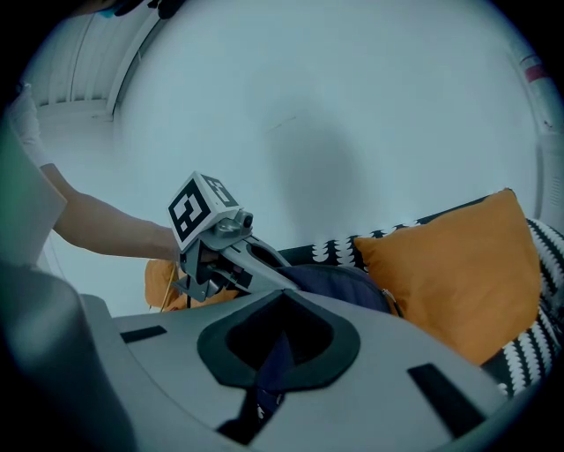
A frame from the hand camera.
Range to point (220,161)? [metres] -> 0.432 m
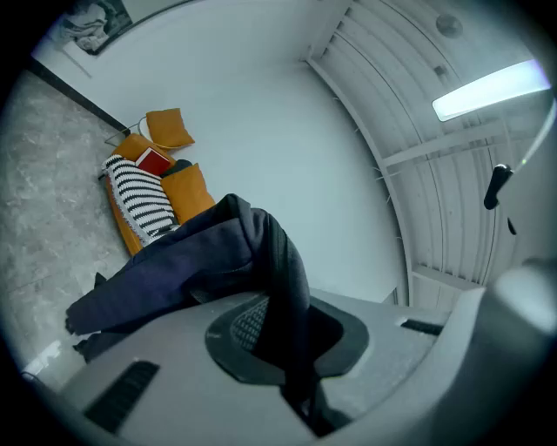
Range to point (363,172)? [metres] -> 1.606 m
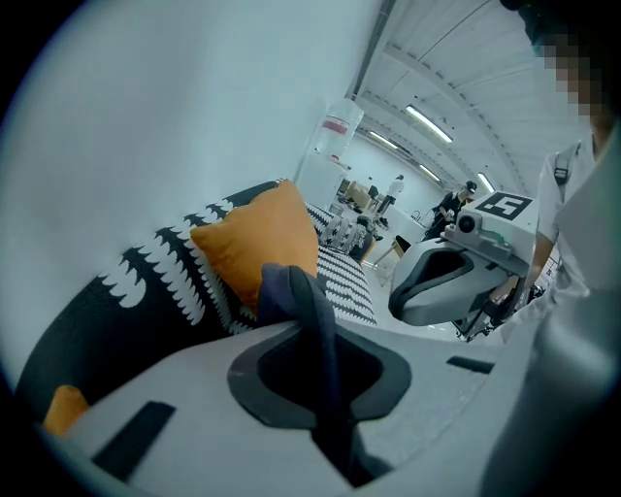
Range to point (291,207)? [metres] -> 0.441 m
